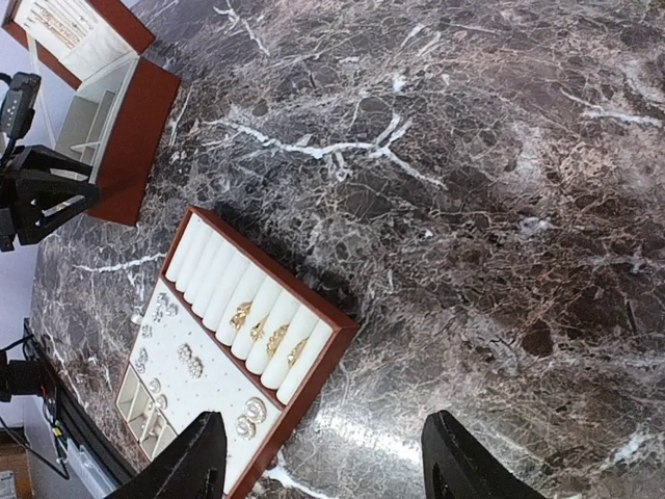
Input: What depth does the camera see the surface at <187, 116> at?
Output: About 32.0 centimeters.
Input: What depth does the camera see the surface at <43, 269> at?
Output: About 52.9 centimeters.
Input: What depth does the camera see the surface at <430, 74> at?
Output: About 19.4 centimeters.
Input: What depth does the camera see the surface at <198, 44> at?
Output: About 34.4 centimeters.
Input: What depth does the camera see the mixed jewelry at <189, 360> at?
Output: About 22.7 centimeters.
